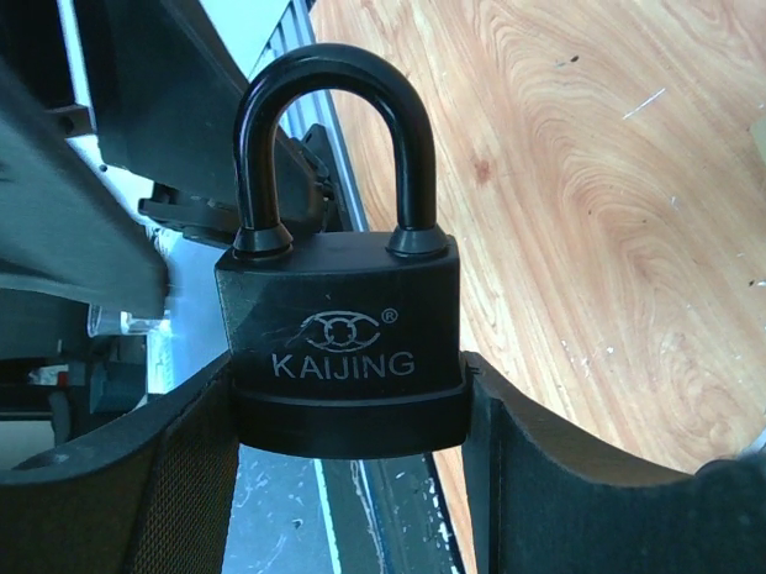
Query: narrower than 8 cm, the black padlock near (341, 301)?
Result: Yes
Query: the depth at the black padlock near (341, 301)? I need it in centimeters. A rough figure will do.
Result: 11 cm, roughly.
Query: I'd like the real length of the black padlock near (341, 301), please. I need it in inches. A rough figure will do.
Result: Approximately 3 in.
